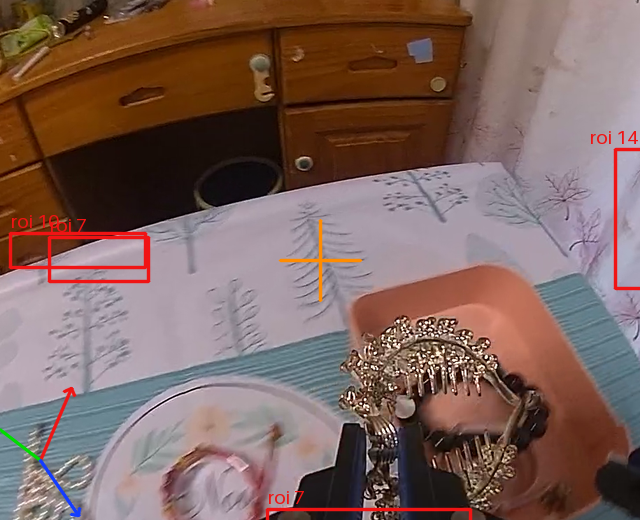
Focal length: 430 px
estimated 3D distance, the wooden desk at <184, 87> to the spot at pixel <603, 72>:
663 millimeters.
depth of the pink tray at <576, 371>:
229 millimeters.
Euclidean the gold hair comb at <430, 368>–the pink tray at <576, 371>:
164 millimeters.
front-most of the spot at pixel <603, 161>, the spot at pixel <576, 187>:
The spot at pixel <603, 161>.
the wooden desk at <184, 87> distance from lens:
709 millimeters.
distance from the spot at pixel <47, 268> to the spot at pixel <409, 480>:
418 millimeters.
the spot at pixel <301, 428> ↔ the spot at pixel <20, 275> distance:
341 millimeters.
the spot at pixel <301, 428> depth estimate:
259 millimeters.
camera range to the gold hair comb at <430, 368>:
130 millimeters.
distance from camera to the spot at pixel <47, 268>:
375 millimeters.
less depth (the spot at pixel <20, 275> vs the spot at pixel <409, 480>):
The spot at pixel <409, 480>.
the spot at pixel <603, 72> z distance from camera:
416 millimeters.
